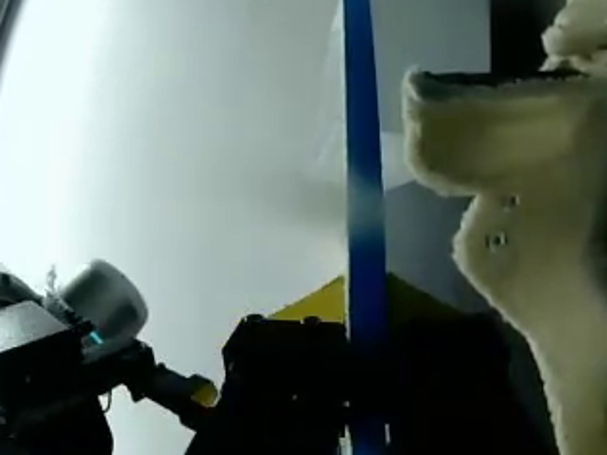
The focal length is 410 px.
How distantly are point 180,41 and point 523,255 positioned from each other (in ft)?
5.557

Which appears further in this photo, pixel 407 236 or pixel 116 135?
pixel 116 135

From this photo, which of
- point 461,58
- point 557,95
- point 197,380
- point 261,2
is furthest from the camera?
point 261,2

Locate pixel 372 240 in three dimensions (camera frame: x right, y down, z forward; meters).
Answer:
(0.016, 0.003, 0.092)

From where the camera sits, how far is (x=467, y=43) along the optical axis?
0.340m

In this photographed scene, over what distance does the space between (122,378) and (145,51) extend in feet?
5.386

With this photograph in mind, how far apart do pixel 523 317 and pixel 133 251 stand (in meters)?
1.673

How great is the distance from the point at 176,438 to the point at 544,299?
195.4cm

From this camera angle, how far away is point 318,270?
1.635 metres

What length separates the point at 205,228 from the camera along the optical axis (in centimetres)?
160.6

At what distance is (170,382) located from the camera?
21.2 centimetres

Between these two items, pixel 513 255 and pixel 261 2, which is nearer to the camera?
pixel 513 255

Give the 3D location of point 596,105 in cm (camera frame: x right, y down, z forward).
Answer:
(8.3, -3.2, 9.1)

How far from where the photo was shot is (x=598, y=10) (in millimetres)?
96

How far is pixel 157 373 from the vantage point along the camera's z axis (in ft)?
0.730

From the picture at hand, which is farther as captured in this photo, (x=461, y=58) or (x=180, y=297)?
(x=180, y=297)

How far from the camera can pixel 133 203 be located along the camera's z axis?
1.594 metres

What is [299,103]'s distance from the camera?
5.138 ft

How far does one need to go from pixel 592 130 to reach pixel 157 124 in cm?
166.3

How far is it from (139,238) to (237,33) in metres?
0.934

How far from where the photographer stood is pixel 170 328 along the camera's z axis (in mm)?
1646

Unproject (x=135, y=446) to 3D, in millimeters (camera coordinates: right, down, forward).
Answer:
(-845, 1107, 1676)

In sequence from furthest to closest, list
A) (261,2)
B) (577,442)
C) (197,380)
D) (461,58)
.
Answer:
(261,2)
(461,58)
(197,380)
(577,442)
